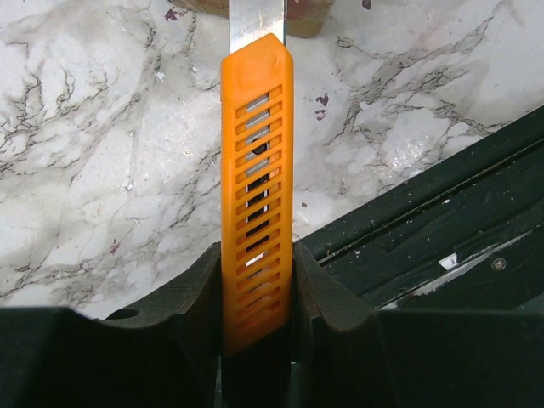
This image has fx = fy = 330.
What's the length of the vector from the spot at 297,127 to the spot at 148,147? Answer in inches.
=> The real-world distance between the spot at 297,127 and the spot at 148,147 is approximately 5.0 inches.
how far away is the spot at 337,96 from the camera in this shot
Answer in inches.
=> In camera coordinates, the spot at 337,96 has a depth of 10.6 inches.
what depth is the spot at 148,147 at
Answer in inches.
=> From the viewpoint of this photo, the spot at 148,147 is 11.0 inches away.
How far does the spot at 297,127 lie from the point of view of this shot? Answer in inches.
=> Relative to the camera, the spot at 297,127 sits at a depth of 10.8 inches.
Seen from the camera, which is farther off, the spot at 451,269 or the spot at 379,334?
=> Comparing the spot at 379,334 and the spot at 451,269, the more distant object is the spot at 451,269.
